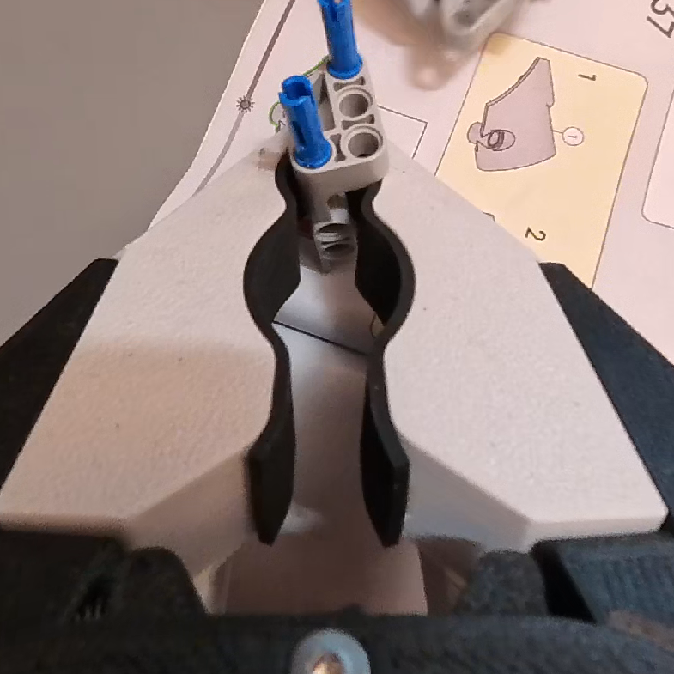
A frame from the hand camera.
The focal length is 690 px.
depth check: pixel [3, 227] vs the grey connector @ [343, 143], which is farther
=> pixel [3, 227]
Please report the distance between the lens and pixel [506, 361]. In cm, please.
=> ~8.2 centimeters
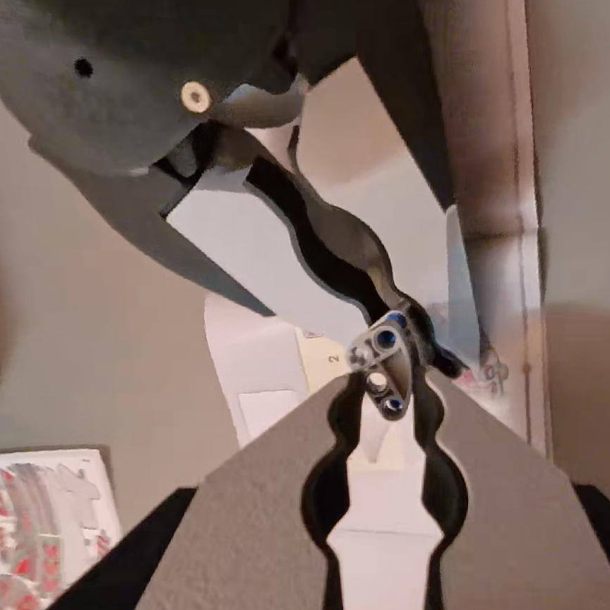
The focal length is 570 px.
depth check: pixel [293, 347] vs the sticker sheet @ [36, 531], which is farther
=> the sticker sheet @ [36, 531]
Please report the distance between the lens and pixel [541, 448]. In cm, please.
=> ~18.0 centimeters
